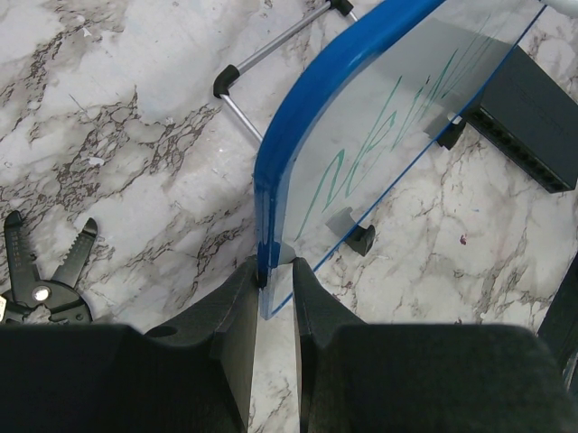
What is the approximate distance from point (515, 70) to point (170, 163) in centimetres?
35.4

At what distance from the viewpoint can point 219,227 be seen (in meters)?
0.25

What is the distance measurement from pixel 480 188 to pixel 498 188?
0.03 metres

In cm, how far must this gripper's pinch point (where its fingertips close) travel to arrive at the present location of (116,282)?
12.5

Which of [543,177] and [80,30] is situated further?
[543,177]

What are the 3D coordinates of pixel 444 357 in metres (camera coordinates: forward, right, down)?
(0.032, 0.014, 0.013)

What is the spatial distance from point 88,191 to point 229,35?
15.3 cm

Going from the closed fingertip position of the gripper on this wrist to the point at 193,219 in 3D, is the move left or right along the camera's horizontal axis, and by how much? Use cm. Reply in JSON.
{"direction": "left", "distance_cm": 6.0}

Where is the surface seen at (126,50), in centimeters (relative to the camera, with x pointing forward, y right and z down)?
(23.5, -11.1, -11.4)

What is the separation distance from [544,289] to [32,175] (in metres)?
0.47

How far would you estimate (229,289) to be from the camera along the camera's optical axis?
0.11 meters

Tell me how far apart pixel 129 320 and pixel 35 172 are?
10.5cm

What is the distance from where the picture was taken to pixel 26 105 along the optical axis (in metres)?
0.21

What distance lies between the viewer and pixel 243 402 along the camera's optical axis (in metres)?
0.11

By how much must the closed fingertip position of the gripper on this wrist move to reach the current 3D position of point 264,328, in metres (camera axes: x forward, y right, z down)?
(0.105, -0.013, 0.059)

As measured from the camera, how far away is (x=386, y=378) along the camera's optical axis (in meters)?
0.03

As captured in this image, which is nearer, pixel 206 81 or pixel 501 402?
pixel 501 402

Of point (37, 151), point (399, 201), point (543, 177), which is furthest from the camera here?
point (543, 177)

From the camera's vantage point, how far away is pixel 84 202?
216mm

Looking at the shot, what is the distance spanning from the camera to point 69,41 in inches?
8.75

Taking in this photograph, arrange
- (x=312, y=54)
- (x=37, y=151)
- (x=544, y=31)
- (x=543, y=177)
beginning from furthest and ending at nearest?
(x=544, y=31)
(x=543, y=177)
(x=312, y=54)
(x=37, y=151)

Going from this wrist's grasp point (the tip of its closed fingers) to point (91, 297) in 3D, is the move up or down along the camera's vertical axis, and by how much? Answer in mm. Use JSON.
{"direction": "down", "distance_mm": 28}

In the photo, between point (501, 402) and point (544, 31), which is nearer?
point (501, 402)

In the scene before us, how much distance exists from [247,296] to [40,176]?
17.4 centimetres

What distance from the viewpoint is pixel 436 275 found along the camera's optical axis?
32.4 cm

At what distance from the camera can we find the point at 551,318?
0.38 m

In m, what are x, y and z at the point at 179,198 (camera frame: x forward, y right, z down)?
(0.239, -0.076, -0.015)
